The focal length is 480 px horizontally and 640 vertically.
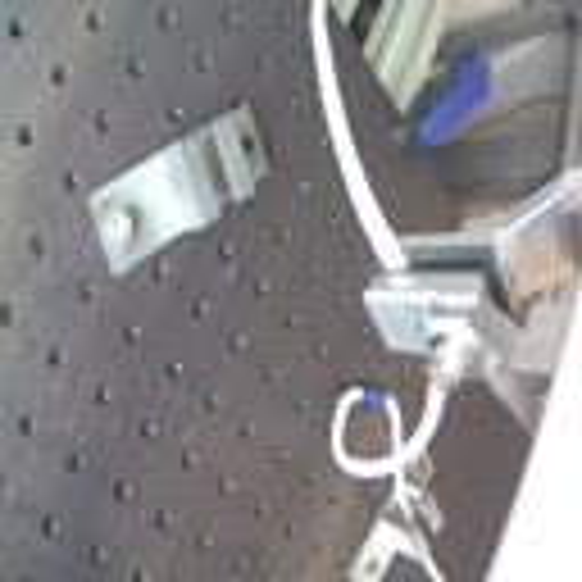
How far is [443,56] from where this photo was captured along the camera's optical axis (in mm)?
1043

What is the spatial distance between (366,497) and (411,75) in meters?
0.230

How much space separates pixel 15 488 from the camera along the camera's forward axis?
0.578 ft

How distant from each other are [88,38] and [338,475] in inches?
8.92

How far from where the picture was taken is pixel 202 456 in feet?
0.757

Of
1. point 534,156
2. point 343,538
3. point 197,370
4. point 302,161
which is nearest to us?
point 197,370

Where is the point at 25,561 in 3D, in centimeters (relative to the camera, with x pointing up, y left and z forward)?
(-8.6, 11.4, 17.8)

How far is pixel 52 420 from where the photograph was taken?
0.610 feet

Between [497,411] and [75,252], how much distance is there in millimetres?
363

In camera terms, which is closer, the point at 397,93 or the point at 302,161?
the point at 302,161

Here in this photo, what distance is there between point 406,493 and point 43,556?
0.238 m

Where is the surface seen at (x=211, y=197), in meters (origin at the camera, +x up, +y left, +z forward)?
(0.030, 0.032, 0.198)

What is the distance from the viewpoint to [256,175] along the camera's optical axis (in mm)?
241

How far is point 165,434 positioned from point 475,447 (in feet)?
0.905

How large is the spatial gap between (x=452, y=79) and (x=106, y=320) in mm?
265

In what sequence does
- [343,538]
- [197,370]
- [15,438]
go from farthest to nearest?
[343,538] → [197,370] → [15,438]

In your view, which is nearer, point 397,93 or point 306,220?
point 306,220

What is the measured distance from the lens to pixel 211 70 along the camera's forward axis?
22.6 centimetres

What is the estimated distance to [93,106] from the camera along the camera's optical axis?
0.630 ft

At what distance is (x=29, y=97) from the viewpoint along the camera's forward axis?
17.5 cm

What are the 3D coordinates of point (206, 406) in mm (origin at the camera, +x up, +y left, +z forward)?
(-41, 40, 231)

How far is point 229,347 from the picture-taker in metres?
0.238
